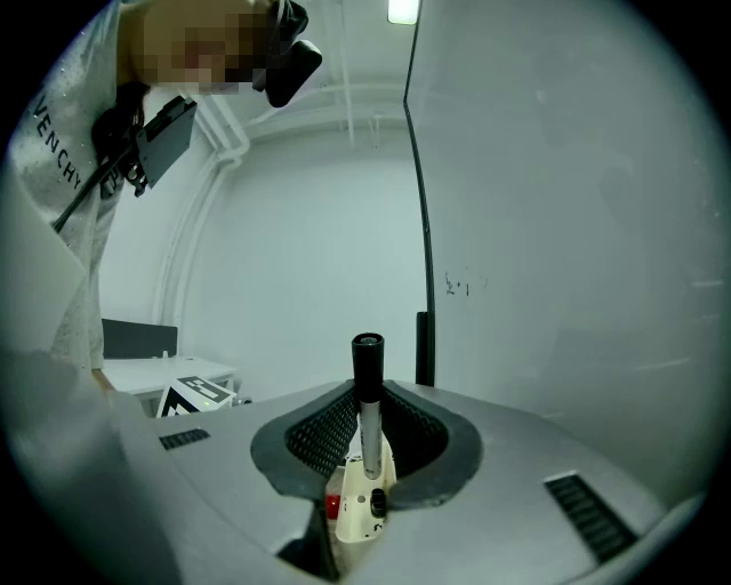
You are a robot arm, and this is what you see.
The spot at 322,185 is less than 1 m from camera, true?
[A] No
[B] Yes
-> A
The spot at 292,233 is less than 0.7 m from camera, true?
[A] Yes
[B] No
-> B
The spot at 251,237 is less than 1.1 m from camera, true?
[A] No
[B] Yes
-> A
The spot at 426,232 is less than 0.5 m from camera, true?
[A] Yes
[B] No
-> A
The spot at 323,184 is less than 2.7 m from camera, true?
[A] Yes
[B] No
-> A
